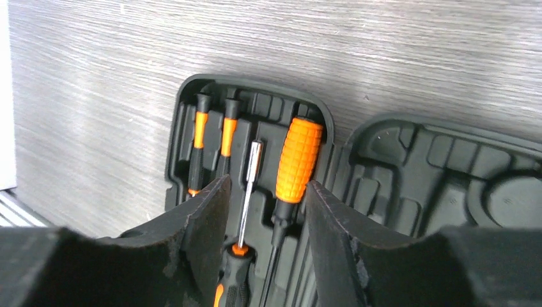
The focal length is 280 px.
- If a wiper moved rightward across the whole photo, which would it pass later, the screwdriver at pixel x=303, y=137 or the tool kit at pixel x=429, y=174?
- The tool kit
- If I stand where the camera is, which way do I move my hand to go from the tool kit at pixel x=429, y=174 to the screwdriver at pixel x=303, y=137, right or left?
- Left
